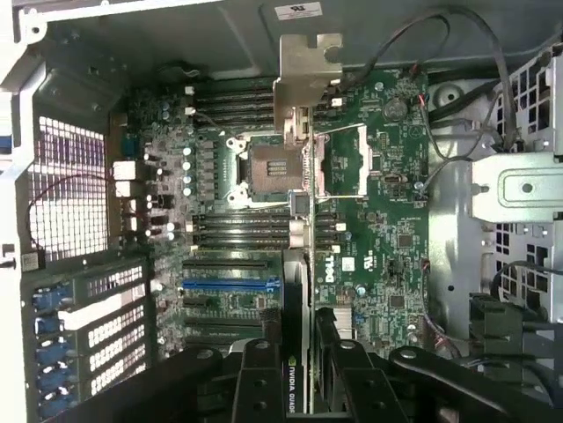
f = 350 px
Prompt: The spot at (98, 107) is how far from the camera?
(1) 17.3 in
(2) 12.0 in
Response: (2) 12.0 in

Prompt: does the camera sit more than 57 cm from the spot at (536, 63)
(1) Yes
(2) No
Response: (2) No

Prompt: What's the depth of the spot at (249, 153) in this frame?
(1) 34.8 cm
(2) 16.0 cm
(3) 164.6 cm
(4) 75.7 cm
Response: (1) 34.8 cm

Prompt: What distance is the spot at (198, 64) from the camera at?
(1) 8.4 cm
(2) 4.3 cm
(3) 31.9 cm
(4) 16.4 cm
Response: (3) 31.9 cm

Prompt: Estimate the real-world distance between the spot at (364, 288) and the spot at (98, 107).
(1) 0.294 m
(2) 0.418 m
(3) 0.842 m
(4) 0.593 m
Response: (1) 0.294 m

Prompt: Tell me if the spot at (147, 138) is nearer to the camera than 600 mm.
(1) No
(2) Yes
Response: (2) Yes

